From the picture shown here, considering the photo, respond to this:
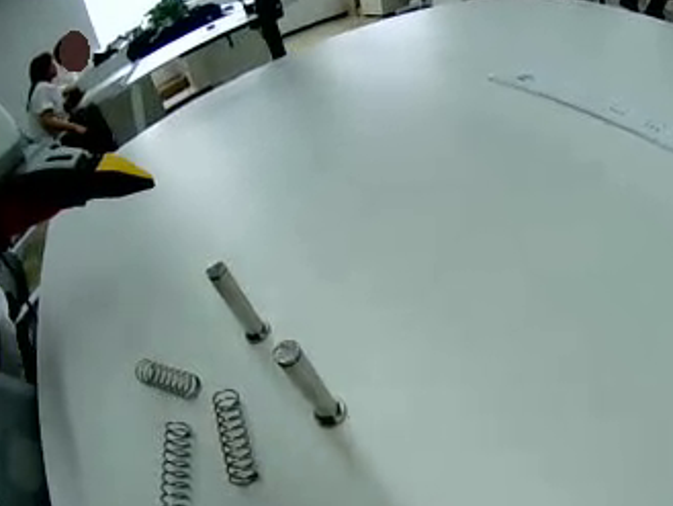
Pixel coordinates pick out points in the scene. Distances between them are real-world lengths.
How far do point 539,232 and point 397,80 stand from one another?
338 millimetres

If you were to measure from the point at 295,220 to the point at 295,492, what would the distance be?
211mm

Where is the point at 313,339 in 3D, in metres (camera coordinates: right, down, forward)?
(-0.014, 0.049, 0.250)

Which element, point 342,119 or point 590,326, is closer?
point 590,326

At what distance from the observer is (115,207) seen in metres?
0.502

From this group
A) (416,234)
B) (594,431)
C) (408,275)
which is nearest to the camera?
(594,431)

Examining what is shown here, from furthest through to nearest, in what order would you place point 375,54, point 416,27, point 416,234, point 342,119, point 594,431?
point 416,27
point 375,54
point 342,119
point 416,234
point 594,431

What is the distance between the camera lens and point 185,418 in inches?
9.34

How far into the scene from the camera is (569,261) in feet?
0.774

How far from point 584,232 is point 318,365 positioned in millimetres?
189

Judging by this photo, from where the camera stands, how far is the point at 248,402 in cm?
23.2

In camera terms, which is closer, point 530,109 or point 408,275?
point 408,275

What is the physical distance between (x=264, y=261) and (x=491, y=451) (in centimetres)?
20.9

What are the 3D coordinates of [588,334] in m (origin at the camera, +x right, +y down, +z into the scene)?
(0.131, 0.040, 0.196)

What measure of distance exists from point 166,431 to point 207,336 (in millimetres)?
72

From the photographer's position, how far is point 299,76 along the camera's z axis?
0.641m

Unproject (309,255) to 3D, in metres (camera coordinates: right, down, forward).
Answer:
(-0.019, 0.001, 0.307)

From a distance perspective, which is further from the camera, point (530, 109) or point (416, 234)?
point (530, 109)

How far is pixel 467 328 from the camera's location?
0.223 meters

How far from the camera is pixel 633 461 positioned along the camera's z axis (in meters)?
0.141

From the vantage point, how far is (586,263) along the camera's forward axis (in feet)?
0.758

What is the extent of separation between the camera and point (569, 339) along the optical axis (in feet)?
0.649

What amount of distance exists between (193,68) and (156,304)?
351.2cm
